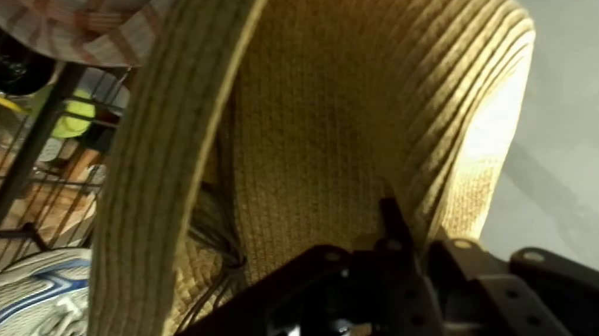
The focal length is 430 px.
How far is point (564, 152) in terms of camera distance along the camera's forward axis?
1813 millimetres

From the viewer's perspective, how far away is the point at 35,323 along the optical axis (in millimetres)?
401

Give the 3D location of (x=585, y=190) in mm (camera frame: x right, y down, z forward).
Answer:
(1224, 97, 1792)

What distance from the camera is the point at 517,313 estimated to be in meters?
0.088

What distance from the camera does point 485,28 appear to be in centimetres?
11.9

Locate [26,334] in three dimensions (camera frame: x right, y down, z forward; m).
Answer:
(-0.246, 0.151, 0.399)

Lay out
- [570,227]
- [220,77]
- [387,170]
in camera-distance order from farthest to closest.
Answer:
[570,227]
[387,170]
[220,77]

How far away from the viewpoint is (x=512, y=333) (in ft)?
0.269

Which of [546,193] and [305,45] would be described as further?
[546,193]

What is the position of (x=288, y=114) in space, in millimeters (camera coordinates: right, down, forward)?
(-4, -18, 146)

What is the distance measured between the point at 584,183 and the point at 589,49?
1.818 feet

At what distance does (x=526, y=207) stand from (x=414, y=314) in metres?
2.164

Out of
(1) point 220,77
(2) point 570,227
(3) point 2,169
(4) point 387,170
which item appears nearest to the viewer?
(1) point 220,77

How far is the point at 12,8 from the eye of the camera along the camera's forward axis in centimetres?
33.1

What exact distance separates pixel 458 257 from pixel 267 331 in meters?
0.059

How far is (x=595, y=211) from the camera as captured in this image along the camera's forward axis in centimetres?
178.7

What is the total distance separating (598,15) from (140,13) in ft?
6.191

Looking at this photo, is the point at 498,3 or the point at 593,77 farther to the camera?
the point at 593,77

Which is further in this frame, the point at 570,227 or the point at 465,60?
the point at 570,227

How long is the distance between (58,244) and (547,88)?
185.2 centimetres

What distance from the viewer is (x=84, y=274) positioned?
0.434 metres

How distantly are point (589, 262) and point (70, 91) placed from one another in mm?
2150

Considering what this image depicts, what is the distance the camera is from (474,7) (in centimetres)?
11.9
